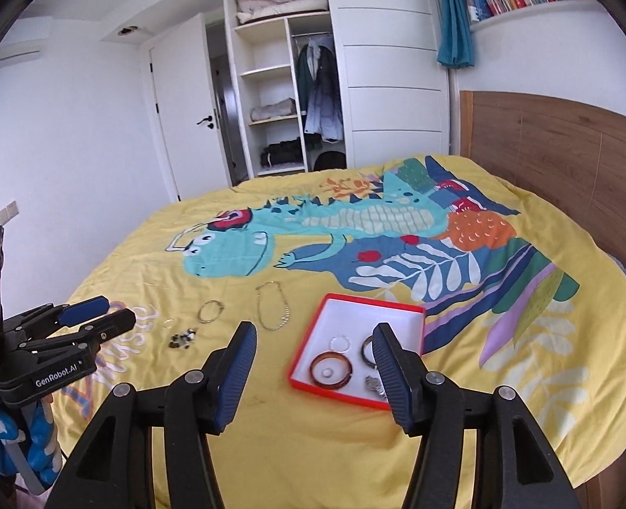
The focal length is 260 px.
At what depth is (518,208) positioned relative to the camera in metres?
0.57

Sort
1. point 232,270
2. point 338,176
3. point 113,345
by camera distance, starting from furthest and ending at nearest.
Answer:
1. point 338,176
2. point 232,270
3. point 113,345

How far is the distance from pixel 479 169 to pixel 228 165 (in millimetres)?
1800

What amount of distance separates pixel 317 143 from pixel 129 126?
173.9cm

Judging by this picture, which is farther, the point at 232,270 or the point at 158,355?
the point at 232,270

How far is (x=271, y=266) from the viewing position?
2.264ft

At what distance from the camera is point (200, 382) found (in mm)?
78

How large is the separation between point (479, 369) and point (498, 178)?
815 mm

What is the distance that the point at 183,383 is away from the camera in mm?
77

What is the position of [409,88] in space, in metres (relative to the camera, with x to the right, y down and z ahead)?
(0.617, -1.069, 1.319)

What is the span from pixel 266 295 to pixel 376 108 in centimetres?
140.8

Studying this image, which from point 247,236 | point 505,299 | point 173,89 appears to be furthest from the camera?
point 173,89

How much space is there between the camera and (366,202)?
0.95m

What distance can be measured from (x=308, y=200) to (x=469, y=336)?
81.0cm

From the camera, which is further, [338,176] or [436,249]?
[338,176]

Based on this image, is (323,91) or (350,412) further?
(323,91)

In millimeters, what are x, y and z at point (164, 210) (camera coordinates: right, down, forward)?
(-891, -272, 1348)

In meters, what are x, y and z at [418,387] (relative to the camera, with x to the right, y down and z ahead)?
(0.039, 0.048, 0.080)

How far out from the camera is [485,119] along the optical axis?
3.201 feet

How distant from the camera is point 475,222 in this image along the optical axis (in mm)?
635

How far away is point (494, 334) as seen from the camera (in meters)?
0.38

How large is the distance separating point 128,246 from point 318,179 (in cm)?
100.9

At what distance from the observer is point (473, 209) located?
709 mm
